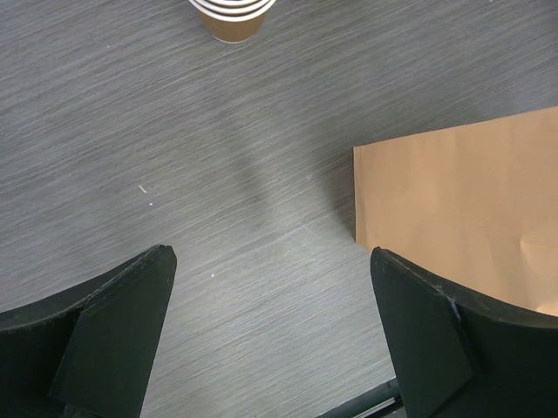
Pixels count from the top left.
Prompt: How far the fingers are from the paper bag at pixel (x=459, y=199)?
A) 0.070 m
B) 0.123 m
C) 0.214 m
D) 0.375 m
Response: B

